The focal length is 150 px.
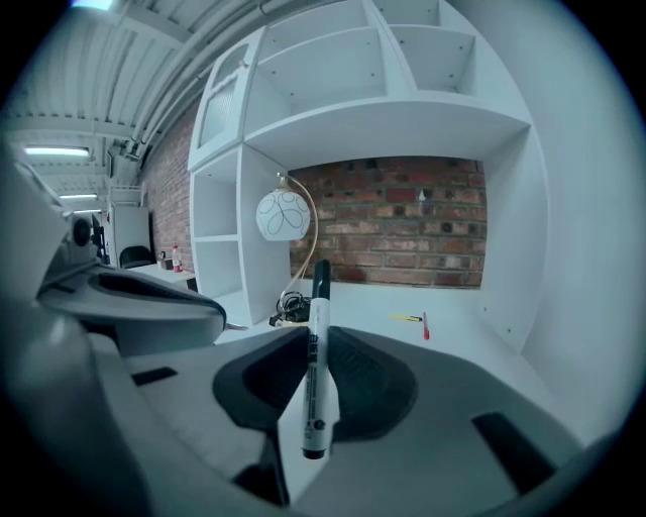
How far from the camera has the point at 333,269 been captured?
60.5cm

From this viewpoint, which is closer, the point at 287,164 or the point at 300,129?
the point at 300,129

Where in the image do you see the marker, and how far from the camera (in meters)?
(315, 376), 0.095 meters

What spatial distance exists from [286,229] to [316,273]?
0.699ft

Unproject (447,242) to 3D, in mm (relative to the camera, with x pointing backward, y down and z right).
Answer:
(-442, -33, 437)

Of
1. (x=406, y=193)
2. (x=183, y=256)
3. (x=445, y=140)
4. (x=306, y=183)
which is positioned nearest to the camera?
(x=445, y=140)

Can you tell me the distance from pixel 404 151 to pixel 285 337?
53.4 cm

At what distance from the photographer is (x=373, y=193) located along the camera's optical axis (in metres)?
0.512

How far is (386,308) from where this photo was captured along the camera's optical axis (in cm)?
46.8

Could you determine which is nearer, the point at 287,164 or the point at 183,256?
the point at 287,164

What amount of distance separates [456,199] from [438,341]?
1.499 ft

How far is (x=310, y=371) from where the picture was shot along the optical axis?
0.097m

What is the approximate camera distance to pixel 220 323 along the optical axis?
8.3 cm

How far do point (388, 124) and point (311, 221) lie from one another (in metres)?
0.427

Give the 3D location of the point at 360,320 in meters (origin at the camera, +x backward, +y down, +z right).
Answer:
(-0.419, 0.201, 0.115)

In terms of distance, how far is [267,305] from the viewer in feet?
1.494

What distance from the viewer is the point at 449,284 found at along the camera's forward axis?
0.453 metres

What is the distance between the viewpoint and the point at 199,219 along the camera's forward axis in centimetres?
46.0
